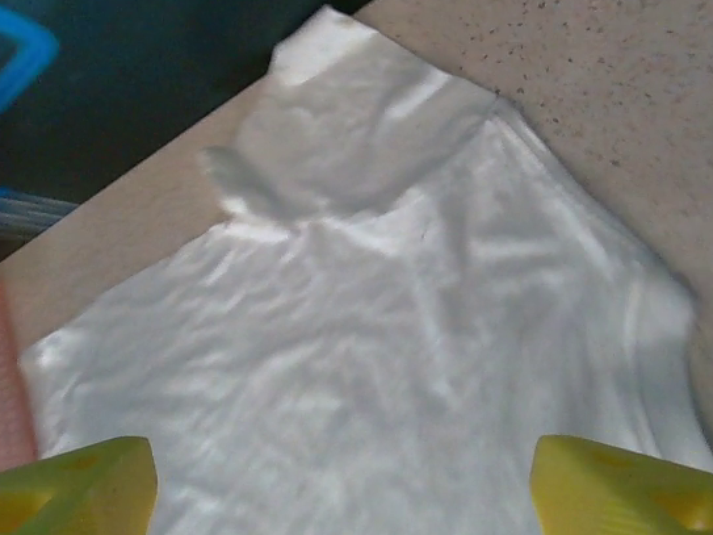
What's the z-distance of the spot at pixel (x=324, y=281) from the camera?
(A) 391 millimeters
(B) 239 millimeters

(A)

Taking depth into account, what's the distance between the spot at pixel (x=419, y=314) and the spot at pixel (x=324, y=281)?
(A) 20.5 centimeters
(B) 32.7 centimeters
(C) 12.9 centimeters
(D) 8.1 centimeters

(D)

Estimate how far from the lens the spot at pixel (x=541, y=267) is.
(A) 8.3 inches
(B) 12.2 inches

(B)

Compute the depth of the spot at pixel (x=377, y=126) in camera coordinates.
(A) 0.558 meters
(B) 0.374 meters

(B)

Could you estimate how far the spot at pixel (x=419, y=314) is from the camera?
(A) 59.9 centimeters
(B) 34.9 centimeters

(B)

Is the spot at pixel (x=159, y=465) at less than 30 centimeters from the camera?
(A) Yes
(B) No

(B)

